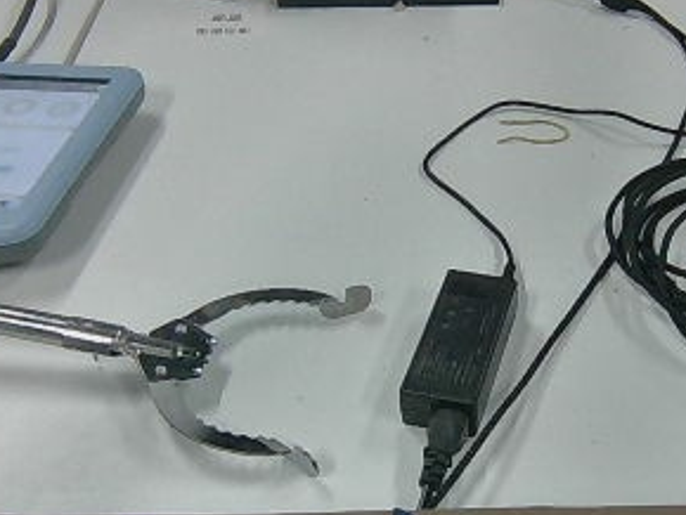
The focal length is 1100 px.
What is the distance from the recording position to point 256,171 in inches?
32.49

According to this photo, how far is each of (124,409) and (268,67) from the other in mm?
374

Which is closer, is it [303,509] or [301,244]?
[303,509]

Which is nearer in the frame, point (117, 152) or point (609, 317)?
point (609, 317)

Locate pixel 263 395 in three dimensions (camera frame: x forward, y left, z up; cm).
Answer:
(65.5, 4.6, -8.1)

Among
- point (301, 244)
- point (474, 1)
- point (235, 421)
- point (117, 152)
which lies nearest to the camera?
point (235, 421)

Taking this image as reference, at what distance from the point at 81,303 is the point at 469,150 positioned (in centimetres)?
29.6

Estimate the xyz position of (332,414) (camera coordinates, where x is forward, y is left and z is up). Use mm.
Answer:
(638, 6, -91)

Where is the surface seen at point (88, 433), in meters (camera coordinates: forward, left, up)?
(0.647, 0.143, -0.101)

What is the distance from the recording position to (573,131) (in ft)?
2.721

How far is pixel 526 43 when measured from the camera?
92.9 centimetres

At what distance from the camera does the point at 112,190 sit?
0.822m

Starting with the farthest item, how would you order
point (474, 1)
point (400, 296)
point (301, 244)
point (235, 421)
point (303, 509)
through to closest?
point (474, 1) → point (301, 244) → point (400, 296) → point (235, 421) → point (303, 509)

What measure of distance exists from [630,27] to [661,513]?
57.1 centimetres

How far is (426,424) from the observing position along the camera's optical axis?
0.617 metres

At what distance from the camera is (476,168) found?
2.638ft

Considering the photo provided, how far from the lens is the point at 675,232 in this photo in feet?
2.358

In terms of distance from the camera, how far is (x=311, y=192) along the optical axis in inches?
31.48

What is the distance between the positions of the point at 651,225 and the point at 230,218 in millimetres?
291

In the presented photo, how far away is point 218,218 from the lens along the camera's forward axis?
788 mm

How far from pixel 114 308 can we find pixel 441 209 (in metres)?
0.227

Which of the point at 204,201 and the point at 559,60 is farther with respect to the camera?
the point at 559,60

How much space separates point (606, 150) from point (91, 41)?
0.457 meters
